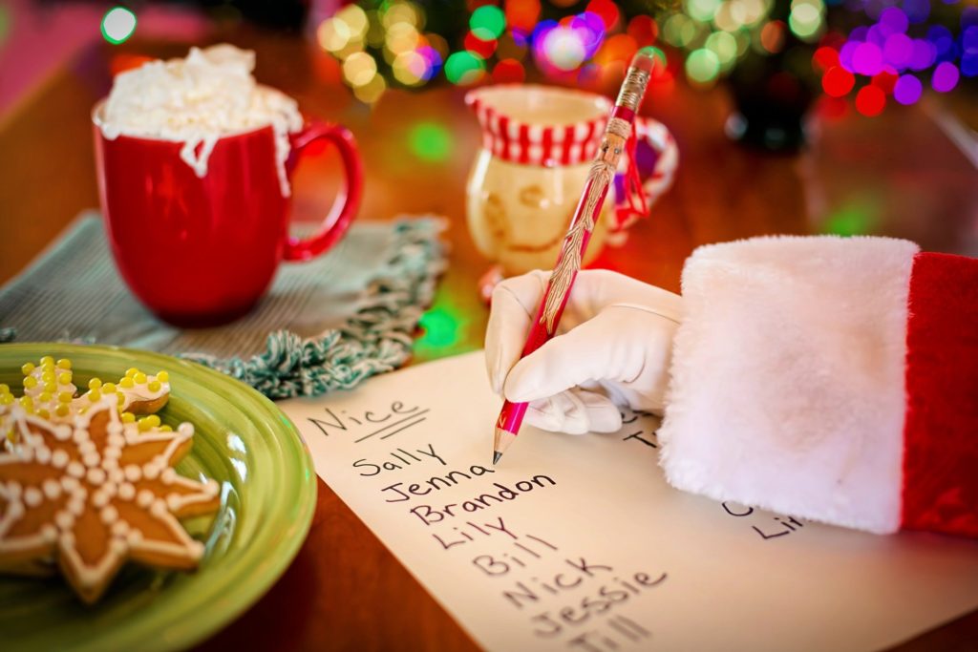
is the white fur cuff @ 795,377 thinner than 15 cm across
Return a boolean.
Answer: true
Check the length of the whipped cream. [centimeters]
Answer: 9.3
What length does the red pencil have (centimeters)?
Answer: 19.0
Need depth of the red mug from the camera. [centimeters]
Answer: 64.9
Hey, how wide's the red pencil (centimeters)?
Answer: 0.8
Quick one: depth of the white fur cuff @ 795,377 (centimeters)?
Answer: 52.8
Checking: how far is the red pencil from my camera right now (centimeters)?
Answer: 57.4
How wide does the red mug measure (centimeters)?
Answer: 12.6
